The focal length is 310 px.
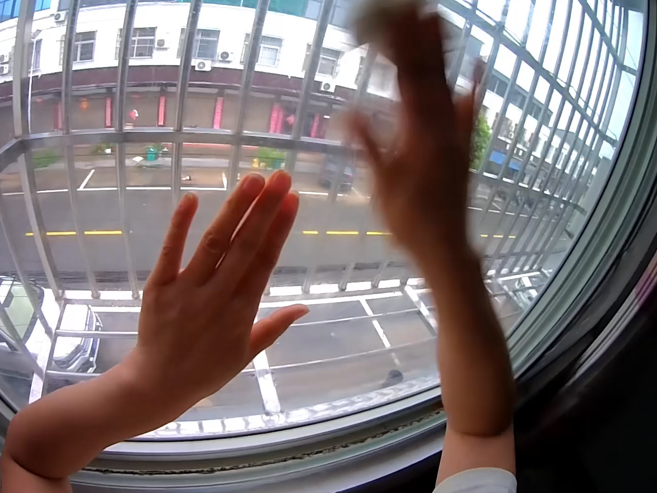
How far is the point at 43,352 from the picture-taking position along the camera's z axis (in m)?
0.45

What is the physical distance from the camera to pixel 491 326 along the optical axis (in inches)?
8.42

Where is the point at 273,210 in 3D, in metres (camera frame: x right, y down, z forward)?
(-0.033, -0.021, 0.183)

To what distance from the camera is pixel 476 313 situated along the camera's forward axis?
20.6 centimetres

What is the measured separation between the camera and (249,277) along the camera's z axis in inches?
7.24

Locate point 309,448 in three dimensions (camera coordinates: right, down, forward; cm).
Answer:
(-2.9, 36.1, 46.7)

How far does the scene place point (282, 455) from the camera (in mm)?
440

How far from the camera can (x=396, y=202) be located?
0.563 ft

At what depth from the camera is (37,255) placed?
507 mm

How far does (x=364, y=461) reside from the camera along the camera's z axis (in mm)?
489

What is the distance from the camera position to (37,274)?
502mm

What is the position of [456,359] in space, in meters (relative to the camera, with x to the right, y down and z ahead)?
(0.110, 0.096, 0.235)
